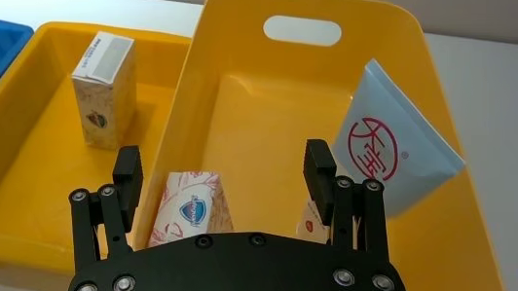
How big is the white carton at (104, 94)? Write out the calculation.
Actual span ~ 11.2 cm
Edges: (104, 32), (104, 147)
Span in pixels = 147 - 32 = 115 px
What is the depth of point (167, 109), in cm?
42.7
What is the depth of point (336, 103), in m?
0.444
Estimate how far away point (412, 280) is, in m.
0.284
